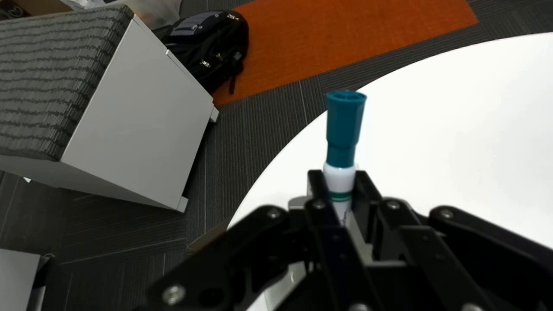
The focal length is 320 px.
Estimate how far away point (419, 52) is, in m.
1.133
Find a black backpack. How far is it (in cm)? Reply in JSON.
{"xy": [207, 48], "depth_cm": 127.1}
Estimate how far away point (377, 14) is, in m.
1.270
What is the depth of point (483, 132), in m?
0.274
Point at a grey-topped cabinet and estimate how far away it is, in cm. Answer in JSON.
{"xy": [138, 112], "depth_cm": 93.4}
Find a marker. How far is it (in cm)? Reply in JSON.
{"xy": [344, 125], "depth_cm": 14.6}
